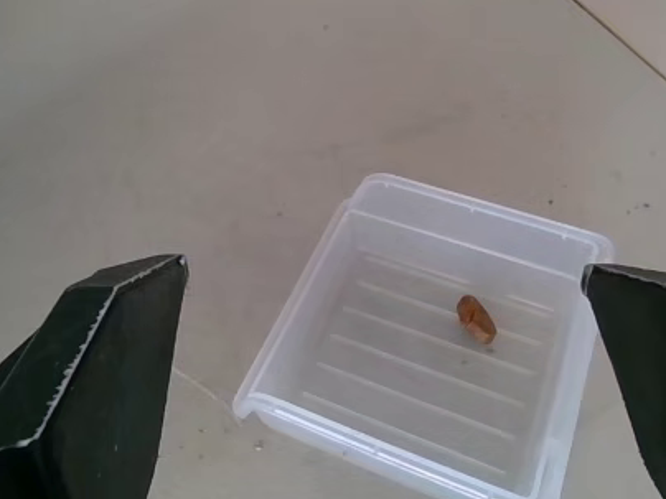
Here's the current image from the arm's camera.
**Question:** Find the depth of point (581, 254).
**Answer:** Roughly 260 mm from the viewpoint.

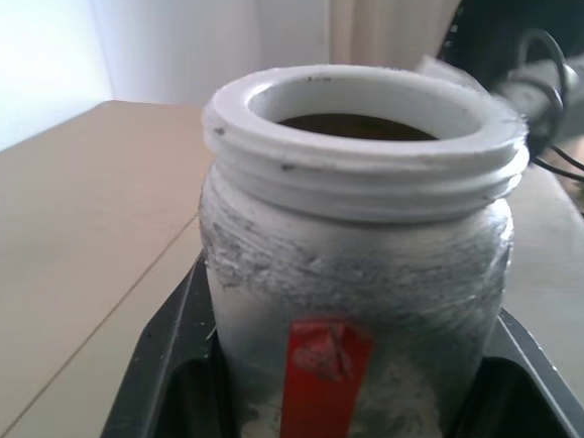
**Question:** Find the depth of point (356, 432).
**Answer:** Roughly 59 mm from the viewpoint.

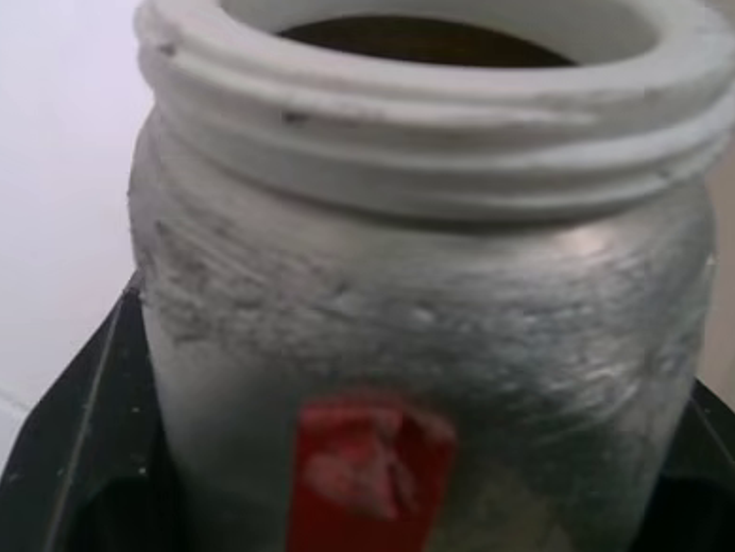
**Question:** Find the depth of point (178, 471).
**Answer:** Roughly 63 mm from the viewpoint.

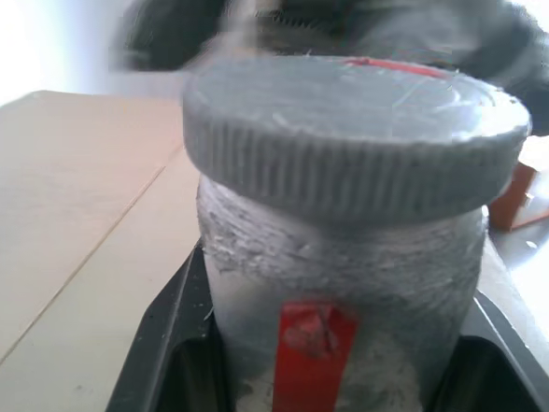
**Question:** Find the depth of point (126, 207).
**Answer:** Roughly 394 mm from the viewpoint.

